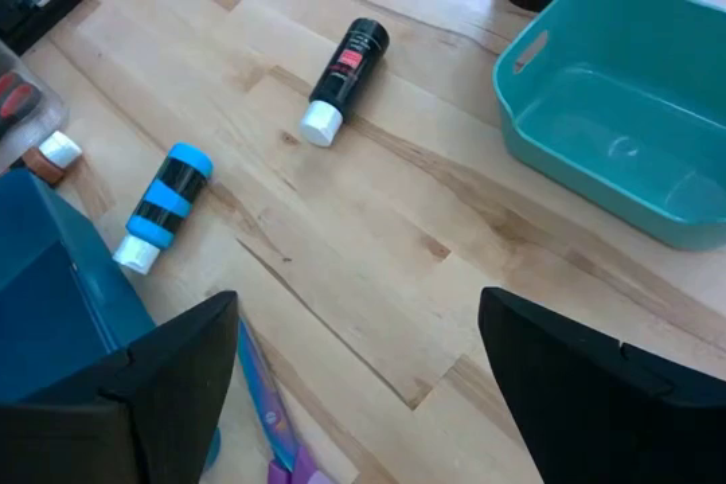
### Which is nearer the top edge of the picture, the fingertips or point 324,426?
The fingertips.

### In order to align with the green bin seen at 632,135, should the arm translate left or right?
Right.

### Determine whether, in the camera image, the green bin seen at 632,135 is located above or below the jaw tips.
Above.

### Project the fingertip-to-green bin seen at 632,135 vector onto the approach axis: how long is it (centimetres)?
About 17.7 centimeters.

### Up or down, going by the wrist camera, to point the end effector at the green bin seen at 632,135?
Up.

